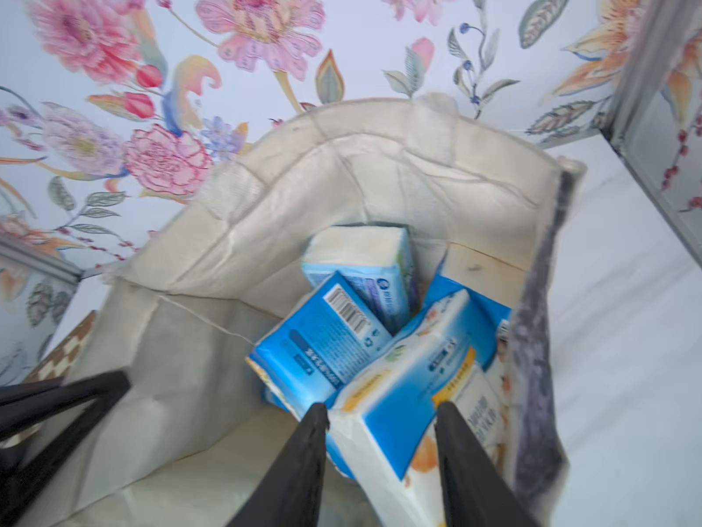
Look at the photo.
the blue-and-white pack at (x=406, y=378) forward distance from tips along the tool axis: 6.9 cm
the blue-and-white pack at (x=406, y=378) sideways distance from gripper: Right 1.5 cm
